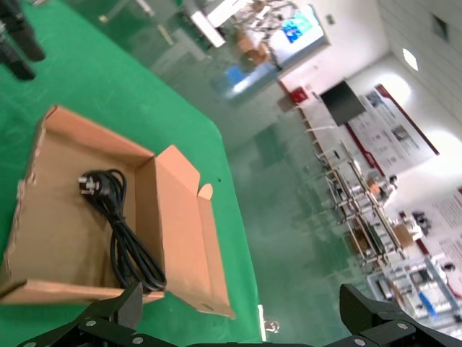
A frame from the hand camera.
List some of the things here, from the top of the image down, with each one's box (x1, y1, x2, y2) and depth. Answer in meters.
- black monitor: [321, 81, 365, 126], 5.625 m
- white wall poster: [346, 85, 439, 176], 4.993 m
- red box: [290, 87, 309, 104], 6.084 m
- cardboard box: [0, 107, 234, 317], 0.343 m
- black power cable: [79, 169, 166, 291], 0.402 m
- cardboard box: [393, 223, 414, 248], 3.951 m

